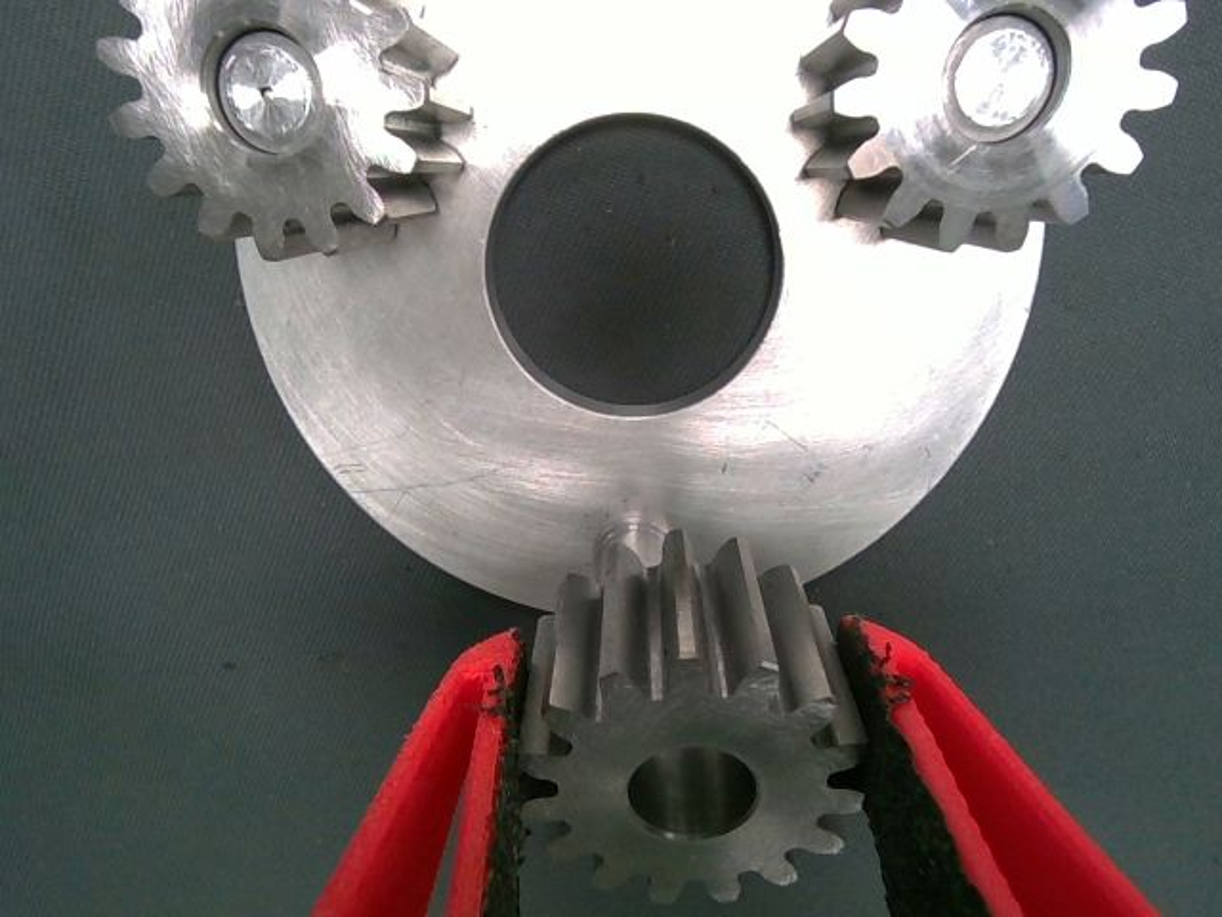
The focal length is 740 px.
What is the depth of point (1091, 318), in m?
0.127
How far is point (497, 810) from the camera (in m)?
0.070
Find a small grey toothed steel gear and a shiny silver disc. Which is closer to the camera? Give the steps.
Small grey toothed steel gear: at (298, 113), depth ~ 9.1 cm
Shiny silver disc: at (867, 386), depth ~ 12.9 cm
Comparison: 9.1 < 12.9
Closer to the camera: small grey toothed steel gear
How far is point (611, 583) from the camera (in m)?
0.092
